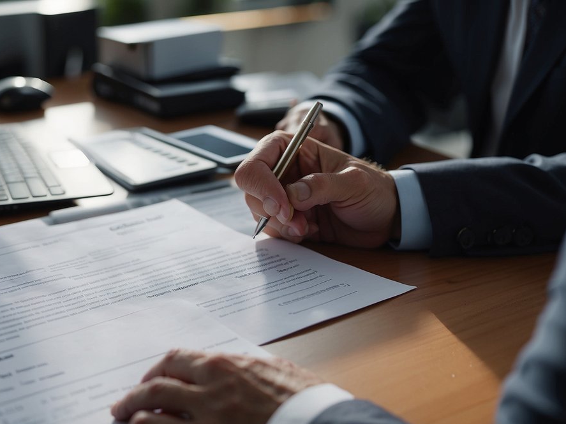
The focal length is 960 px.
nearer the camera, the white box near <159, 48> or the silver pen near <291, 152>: The silver pen
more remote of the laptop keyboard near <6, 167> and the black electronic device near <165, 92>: The black electronic device
